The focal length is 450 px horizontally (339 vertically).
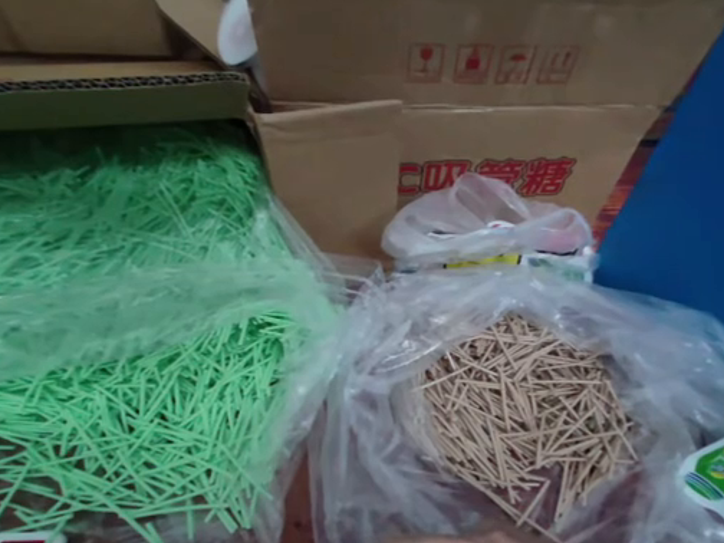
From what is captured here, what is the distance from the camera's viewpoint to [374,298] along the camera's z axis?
443 millimetres

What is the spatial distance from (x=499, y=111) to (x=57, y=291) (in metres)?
0.532

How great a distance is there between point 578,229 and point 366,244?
0.818 ft

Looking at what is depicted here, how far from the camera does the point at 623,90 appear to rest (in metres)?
0.559

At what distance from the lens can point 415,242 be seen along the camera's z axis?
0.440m

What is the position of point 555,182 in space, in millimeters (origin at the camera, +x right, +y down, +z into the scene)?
(277, -165, 655)

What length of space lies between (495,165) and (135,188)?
42.9cm

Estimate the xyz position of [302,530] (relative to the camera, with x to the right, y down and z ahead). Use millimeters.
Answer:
(-51, 290, 345)

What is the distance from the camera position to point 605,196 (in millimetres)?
706

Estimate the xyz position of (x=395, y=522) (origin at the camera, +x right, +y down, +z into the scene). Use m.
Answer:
(0.027, 0.271, 0.331)

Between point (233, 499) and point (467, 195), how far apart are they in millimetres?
533

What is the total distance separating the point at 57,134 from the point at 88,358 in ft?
0.970

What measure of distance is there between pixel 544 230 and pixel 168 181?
0.416 meters

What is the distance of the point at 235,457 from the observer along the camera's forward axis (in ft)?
1.287

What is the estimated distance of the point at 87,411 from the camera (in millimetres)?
430

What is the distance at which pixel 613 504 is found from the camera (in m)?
0.347

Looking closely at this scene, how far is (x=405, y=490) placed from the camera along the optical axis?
1.106ft

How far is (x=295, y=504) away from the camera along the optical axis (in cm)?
36.6
